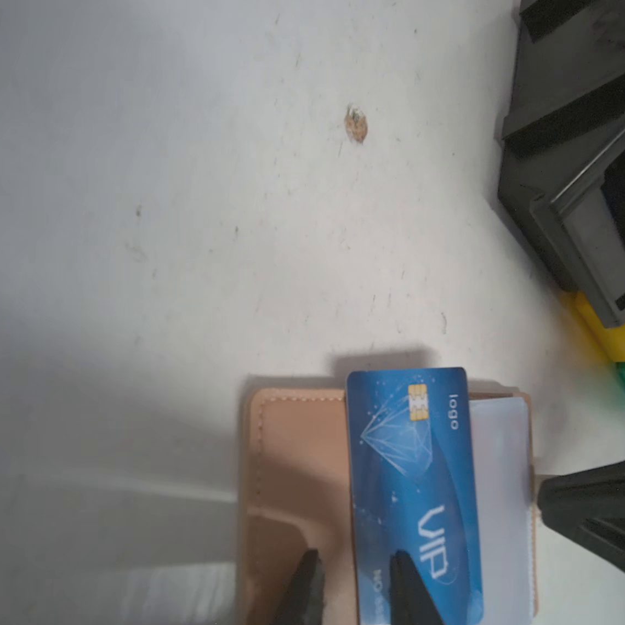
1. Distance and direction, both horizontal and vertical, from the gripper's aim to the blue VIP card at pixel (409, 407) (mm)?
right: 20 millimeters / up: 28 millimeters
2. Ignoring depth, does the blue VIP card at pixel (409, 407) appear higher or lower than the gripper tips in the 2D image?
higher
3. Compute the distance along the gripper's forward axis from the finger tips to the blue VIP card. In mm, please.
about 23 millimeters
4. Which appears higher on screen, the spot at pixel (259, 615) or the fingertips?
the fingertips
